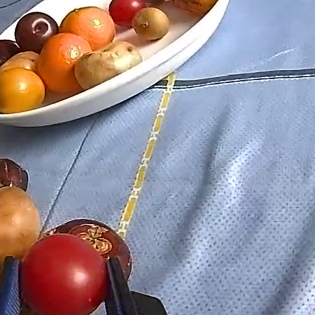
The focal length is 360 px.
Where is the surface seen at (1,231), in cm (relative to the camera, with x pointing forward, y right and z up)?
(16.6, -7.9, -3.8)

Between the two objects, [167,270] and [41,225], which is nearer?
[167,270]

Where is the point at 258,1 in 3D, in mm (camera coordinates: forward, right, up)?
(280, 94, 132)

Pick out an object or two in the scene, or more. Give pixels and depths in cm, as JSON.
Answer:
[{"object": "red tomato", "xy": [64, 283], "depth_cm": 10.2}]

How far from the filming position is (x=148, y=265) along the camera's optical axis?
0.162 metres

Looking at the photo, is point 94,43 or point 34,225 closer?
point 34,225

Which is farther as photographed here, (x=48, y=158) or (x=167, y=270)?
(x=48, y=158)

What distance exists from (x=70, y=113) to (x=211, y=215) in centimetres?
11.1

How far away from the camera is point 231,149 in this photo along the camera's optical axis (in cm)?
18.9

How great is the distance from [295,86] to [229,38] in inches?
3.06

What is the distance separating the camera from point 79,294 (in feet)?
0.338

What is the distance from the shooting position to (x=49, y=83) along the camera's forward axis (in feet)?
0.799

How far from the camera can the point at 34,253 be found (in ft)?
0.355

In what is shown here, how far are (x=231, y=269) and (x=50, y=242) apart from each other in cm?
8.0

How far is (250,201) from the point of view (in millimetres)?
165

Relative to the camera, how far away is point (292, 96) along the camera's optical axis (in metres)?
0.198

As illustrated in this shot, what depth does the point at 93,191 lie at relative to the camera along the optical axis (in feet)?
0.663

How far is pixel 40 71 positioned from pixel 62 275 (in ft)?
0.596
